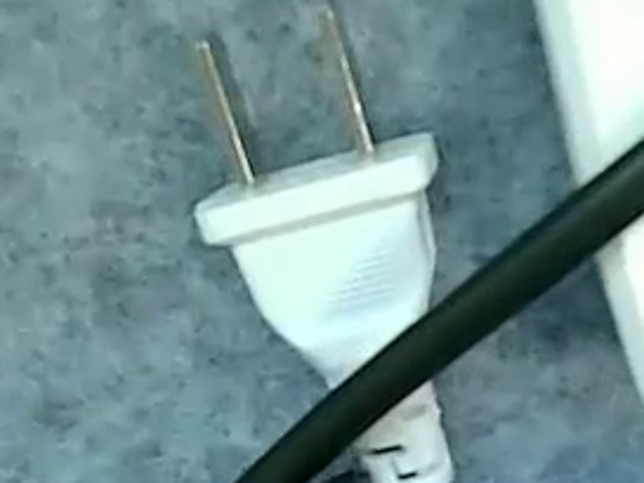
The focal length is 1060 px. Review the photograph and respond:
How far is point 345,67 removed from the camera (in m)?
0.103

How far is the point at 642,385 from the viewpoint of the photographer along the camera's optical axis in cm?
9.1

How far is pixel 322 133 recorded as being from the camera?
0.105 m

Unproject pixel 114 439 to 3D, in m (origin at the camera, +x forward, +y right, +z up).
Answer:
(0.115, -0.022, -0.021)

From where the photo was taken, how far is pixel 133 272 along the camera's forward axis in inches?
4.38

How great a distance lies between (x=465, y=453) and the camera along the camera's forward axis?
10.9 centimetres

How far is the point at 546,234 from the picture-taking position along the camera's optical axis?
85mm

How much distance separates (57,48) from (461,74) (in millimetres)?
39

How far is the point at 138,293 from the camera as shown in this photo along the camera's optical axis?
112mm

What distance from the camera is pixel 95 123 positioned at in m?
0.109

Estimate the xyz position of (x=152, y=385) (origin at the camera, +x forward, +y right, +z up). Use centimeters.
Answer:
(11.3, -1.8, -1.5)

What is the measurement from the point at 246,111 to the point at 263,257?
0.017 m

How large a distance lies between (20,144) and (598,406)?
0.209 ft

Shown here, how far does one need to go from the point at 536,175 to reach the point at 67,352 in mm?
52
